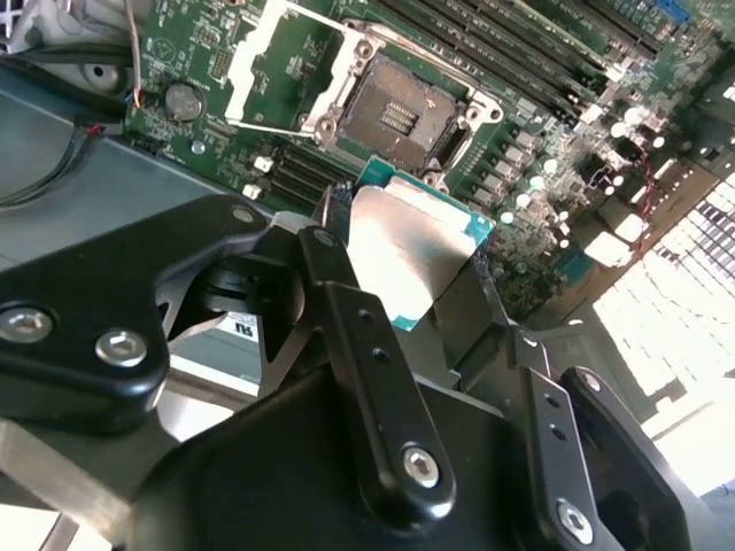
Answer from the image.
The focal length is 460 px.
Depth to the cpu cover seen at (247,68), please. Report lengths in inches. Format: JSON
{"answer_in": 8.0}
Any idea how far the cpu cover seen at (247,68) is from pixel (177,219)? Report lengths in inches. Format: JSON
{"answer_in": 5.5}
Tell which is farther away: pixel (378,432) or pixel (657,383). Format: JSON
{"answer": "pixel (657,383)"}
